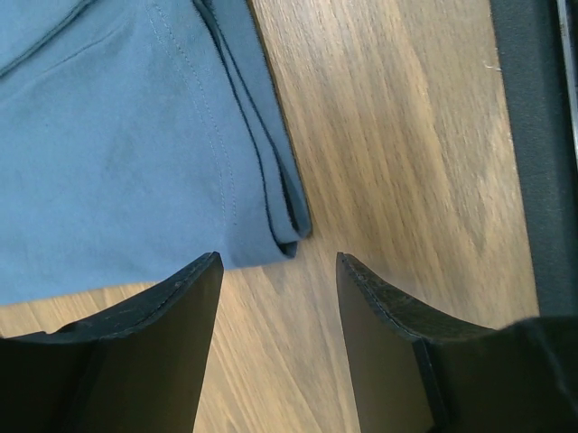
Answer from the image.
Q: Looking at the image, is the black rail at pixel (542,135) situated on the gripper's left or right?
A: Right.
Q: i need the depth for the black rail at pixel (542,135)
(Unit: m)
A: 0.120 m.
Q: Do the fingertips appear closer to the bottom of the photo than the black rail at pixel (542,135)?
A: Yes.
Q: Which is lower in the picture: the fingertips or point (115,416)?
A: Point (115,416).
